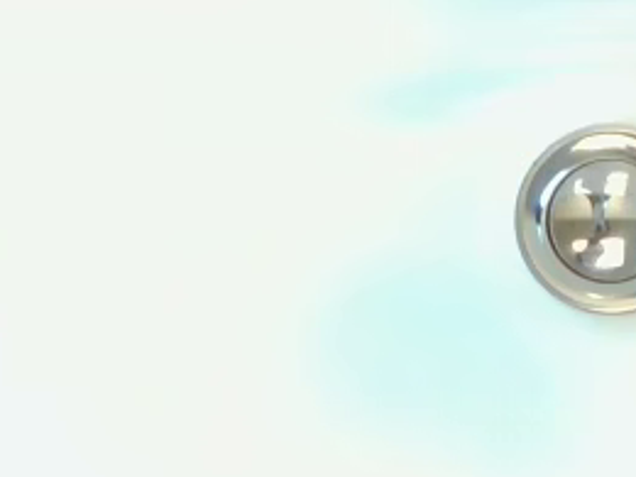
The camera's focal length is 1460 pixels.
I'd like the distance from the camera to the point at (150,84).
12.3in
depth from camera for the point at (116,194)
12.2in
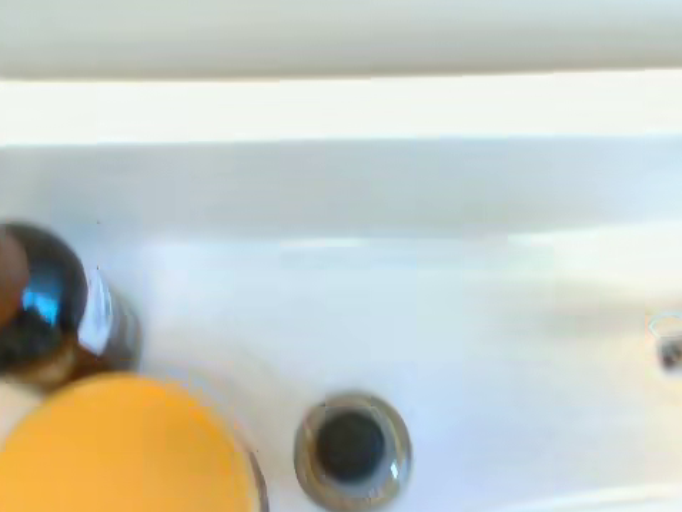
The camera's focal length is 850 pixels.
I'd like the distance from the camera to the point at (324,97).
9.7in
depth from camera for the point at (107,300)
10.4in
